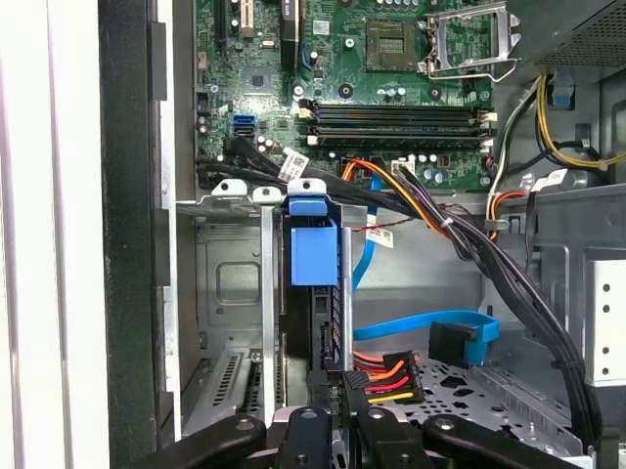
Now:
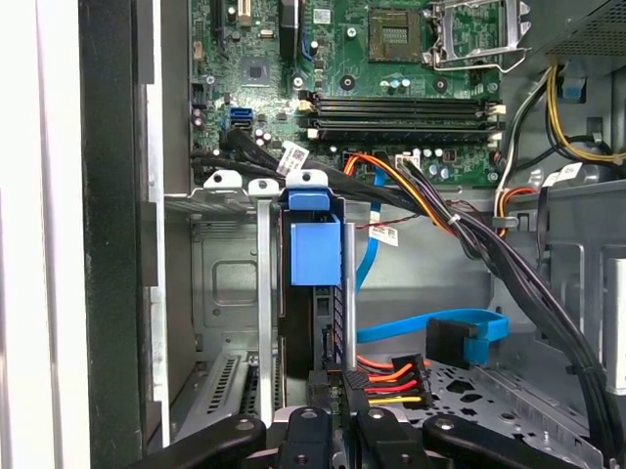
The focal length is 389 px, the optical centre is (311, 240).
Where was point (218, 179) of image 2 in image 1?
[225, 187]
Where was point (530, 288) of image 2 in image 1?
[518, 289]
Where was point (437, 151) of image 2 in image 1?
[432, 157]
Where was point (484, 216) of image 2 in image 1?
[477, 219]
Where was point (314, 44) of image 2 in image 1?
[314, 54]
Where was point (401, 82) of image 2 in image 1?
[397, 90]
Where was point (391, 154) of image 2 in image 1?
[387, 160]
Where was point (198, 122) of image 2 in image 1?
[202, 129]
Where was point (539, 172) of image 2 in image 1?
[530, 176]
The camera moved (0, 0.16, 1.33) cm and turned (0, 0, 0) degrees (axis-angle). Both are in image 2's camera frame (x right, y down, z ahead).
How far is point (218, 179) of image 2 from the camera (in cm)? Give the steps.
Same point in image 1: (225, 187)
Lens distortion: small
Without the rotation = (225, 187) rotated by (0, 0, 0) degrees = (225, 187)
Shift in y = 187 - 179 = 8 px, too small to triangulate
Depth by eye ≈ 16.1 cm
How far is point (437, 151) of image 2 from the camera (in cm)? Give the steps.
Same point in image 1: (432, 157)
Lens distortion: small
Without the rotation = (432, 157) rotated by (0, 0, 0) degrees = (432, 157)
Shift in y = 157 - 151 = 6 px, too small to triangulate
Depth by eye ≈ 30.0 cm
